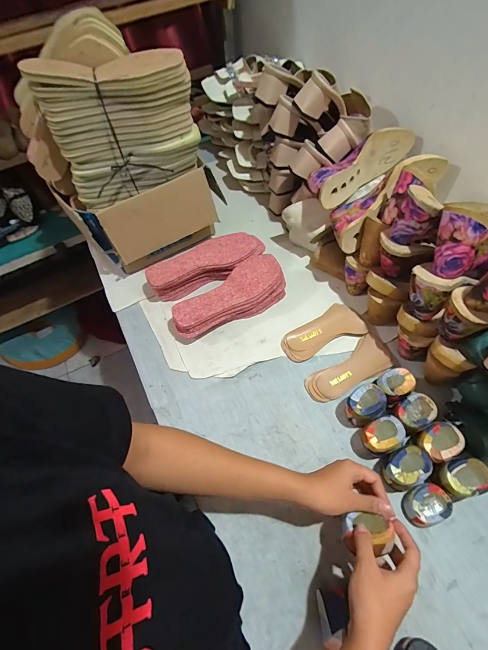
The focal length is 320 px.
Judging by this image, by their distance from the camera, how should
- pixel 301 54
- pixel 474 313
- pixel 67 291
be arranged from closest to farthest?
pixel 474 313 → pixel 301 54 → pixel 67 291

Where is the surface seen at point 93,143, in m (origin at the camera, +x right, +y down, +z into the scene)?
(-0.251, -0.303, 0.540)

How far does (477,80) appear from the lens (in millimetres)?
514

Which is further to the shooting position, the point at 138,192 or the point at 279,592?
the point at 138,192

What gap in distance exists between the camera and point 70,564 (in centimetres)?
17.0

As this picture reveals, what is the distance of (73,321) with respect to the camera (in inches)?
62.90

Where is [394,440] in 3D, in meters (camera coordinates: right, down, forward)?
(0.224, 0.173, 0.481)

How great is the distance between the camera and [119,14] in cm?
72.1

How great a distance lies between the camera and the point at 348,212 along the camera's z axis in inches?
23.91

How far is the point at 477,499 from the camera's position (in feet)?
1.613

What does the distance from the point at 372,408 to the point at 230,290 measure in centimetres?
33.1

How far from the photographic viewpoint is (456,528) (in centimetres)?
47.6

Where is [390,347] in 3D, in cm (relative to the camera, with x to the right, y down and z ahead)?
(28.7, 4.4, 63.2)

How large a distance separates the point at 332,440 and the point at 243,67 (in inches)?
33.55

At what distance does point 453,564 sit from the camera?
454mm

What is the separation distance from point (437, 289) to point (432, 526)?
1.141 feet

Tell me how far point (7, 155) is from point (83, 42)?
0.625 metres

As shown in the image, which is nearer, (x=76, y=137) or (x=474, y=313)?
(x=474, y=313)

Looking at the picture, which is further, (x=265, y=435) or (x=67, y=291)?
(x=67, y=291)

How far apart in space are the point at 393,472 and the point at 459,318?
0.780 ft

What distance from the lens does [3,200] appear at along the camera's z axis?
0.991 m

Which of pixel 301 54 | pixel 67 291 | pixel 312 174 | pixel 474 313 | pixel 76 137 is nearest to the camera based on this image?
pixel 474 313

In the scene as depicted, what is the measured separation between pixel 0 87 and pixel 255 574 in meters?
1.112
